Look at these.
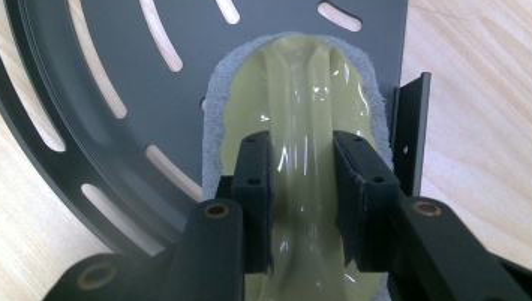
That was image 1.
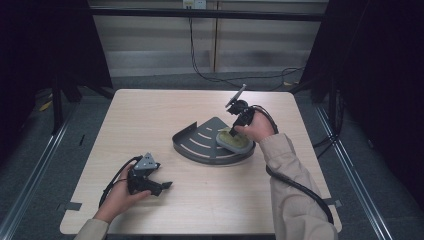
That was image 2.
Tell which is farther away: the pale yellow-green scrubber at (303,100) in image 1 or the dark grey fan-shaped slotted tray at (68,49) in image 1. dark grey fan-shaped slotted tray
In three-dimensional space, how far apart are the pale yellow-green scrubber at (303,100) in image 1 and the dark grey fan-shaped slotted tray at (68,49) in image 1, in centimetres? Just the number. 15.3
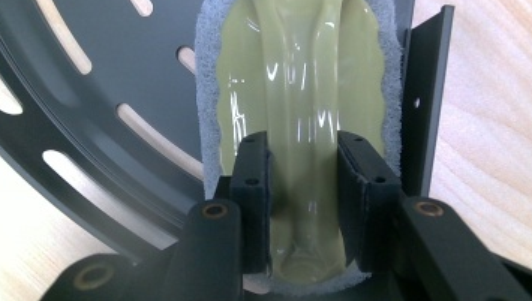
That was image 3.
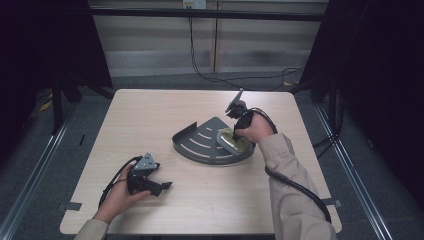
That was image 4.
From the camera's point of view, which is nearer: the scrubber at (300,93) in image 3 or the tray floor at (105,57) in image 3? scrubber
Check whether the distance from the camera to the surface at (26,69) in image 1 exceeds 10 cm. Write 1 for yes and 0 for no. 1
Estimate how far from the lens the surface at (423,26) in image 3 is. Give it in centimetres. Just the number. 12.2
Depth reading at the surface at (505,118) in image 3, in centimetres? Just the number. 14.4
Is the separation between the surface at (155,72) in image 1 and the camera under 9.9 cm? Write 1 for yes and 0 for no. 0
